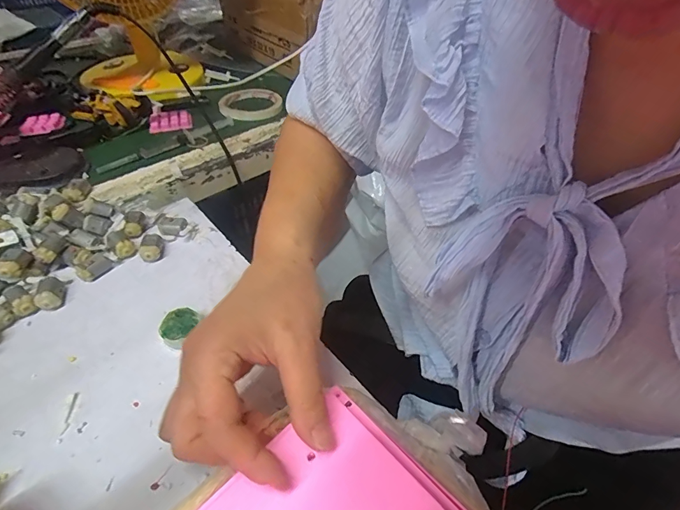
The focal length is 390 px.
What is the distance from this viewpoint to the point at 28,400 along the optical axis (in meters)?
0.311

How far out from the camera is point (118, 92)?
62.9 cm

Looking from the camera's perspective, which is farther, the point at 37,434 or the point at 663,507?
the point at 663,507

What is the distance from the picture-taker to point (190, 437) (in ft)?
0.677

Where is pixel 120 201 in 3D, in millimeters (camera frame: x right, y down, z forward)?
(-249, -61, 460)

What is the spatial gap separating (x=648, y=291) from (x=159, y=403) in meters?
0.328

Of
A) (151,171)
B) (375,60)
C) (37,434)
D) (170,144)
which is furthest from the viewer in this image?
(170,144)

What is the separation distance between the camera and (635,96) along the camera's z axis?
0.163 m

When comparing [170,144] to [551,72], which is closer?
[551,72]

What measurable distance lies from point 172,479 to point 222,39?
32.01 inches

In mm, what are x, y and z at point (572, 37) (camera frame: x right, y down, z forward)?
(97, -91, 160)

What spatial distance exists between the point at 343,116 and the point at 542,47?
17.5cm

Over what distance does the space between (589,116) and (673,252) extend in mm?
71

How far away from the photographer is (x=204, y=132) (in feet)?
1.897

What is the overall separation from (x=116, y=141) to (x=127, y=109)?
0.054 metres

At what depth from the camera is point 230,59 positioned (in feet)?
2.596

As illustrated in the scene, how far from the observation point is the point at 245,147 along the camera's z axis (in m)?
0.542

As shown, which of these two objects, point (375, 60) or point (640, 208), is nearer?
point (640, 208)

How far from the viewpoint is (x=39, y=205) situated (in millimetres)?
415

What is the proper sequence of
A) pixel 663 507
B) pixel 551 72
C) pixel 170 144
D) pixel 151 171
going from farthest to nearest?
pixel 170 144, pixel 151 171, pixel 663 507, pixel 551 72

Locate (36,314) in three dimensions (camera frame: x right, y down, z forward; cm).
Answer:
(-27.0, 5.3, 36.3)

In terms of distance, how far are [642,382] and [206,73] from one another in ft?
2.505

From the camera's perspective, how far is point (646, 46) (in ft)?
0.501
